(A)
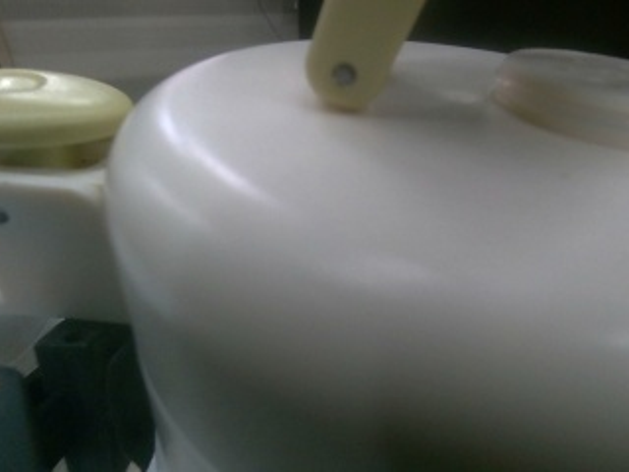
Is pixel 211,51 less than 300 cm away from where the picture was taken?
yes
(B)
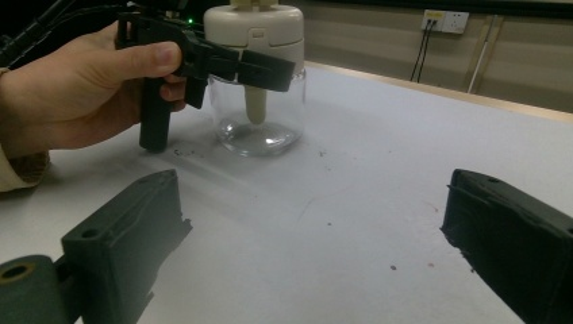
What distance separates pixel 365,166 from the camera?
24.9 cm
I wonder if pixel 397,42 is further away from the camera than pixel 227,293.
yes
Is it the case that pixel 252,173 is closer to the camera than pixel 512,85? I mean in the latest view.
yes
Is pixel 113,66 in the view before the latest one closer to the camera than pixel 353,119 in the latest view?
no
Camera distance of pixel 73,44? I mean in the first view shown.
116.7 cm
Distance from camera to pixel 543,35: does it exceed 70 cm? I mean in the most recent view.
yes
